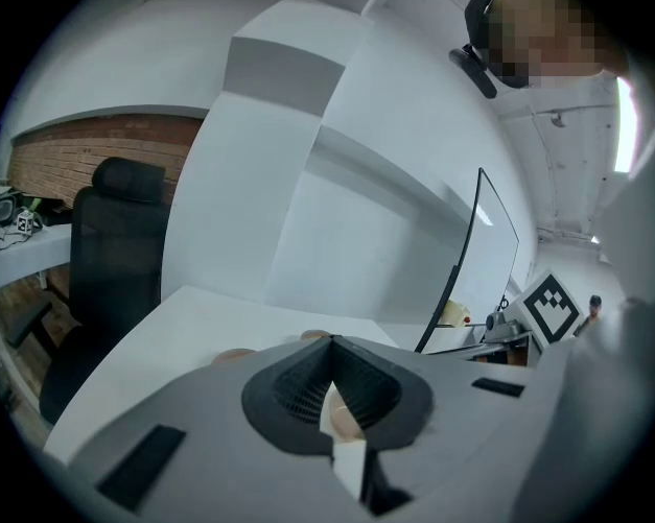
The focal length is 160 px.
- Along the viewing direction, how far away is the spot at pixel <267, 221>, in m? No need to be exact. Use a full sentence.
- Along the camera's viewing axis, the spot at pixel <267, 221> is 0.50m out.
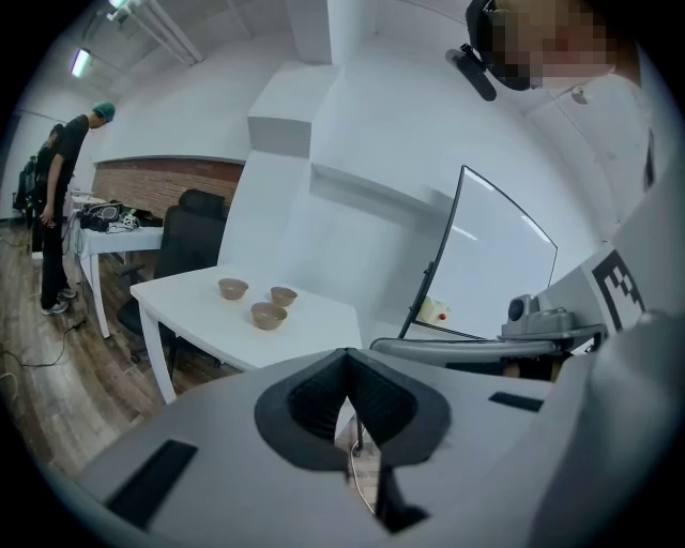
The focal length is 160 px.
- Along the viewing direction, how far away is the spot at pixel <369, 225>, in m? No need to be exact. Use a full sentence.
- Along the camera's viewing axis, the spot at pixel <369, 225> is 1.02m out.
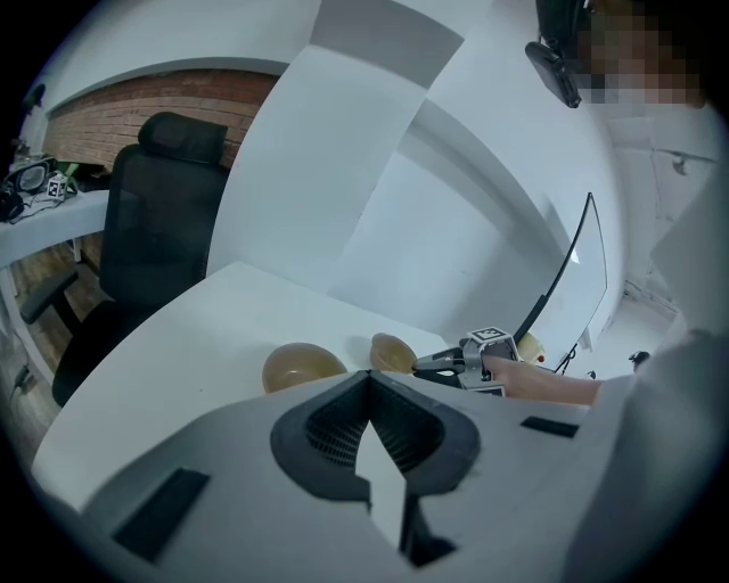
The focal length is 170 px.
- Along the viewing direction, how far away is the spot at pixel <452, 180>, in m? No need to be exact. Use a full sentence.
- Along the camera's viewing axis, the spot at pixel <452, 180> is 0.60m out.
